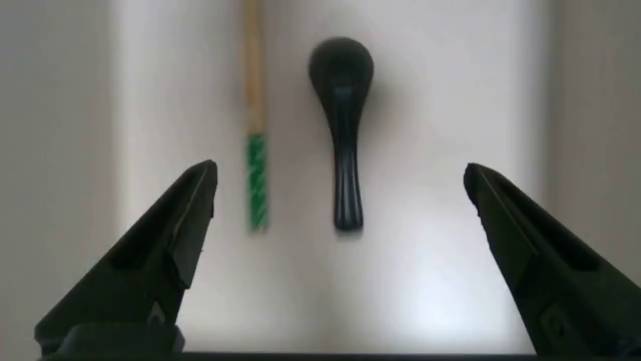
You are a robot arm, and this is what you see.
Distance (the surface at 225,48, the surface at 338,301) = 0.22 m
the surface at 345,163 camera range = 0.24 m
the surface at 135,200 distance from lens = 0.27 m
